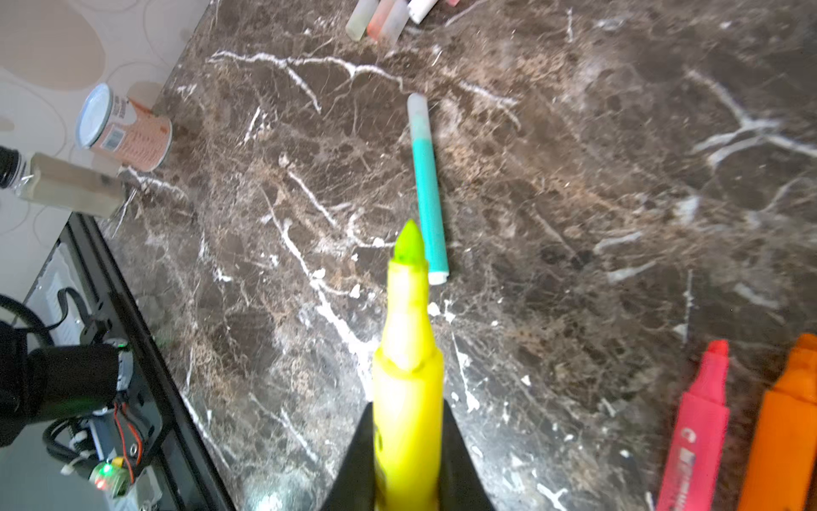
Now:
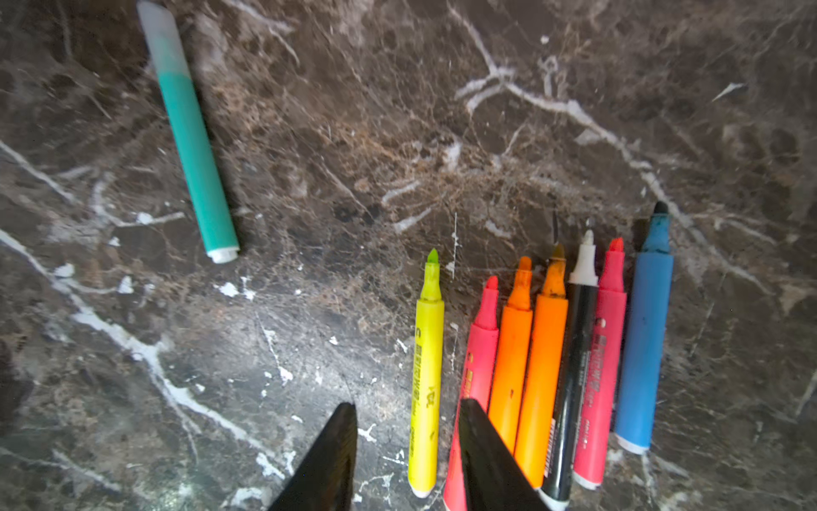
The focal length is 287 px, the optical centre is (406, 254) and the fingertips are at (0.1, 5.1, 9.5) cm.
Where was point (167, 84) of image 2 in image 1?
[417, 147]
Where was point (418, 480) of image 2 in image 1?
out of view
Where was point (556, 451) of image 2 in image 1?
out of view
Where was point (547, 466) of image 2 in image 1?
out of view
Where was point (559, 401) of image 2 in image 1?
out of view
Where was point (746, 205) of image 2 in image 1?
out of view
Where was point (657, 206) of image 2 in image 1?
out of view
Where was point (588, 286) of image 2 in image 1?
out of view
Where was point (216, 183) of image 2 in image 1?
[439, 220]
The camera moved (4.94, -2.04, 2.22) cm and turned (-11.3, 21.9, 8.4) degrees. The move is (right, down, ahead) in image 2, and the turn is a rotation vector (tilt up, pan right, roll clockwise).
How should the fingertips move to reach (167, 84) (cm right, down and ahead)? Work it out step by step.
Match in image 1: (417, 147)
Lens distortion: small
Without the rotation = (417, 147) rotated by (11.3, -21.9, -8.4) degrees = (274, 73)
Disparity in x = 274 − 167 = 107 px
Pixels from centre = 274 − 406 = -132 px
Depth = (focal length × move right − pixels from centre × move ahead) ÷ disparity = (287 × 4.94 − (-132) × 2.22) ÷ 107 = (1417.78 − (-293.04)) ÷ 107 = 1710.82 ÷ 107 = 16.0 cm
Right of the camera ≈ -13.4 cm
Down from the camera ≈ -8.8 cm
Offset = (right, down, depth) − fingertips = (-13.4, -8.8, 16.0) − (0.1, 5.1, 9.5) = (-13.5, -13.9, 6.5) cm
Between the fingers? no
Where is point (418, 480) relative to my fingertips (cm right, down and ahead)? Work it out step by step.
Match in image 1: out of view, so can't triangulate
Depth by eye ≈ 15.4 cm
Right of the camera ≈ 0.6 cm
Down from the camera ≈ 11.3 cm
Offset = (right, down, depth) − fingertips = (0.6, 11.3, 15.4) − (0.1, 5.1, 9.5) = (0.5, 6.2, 5.9) cm
Between the fingers? no
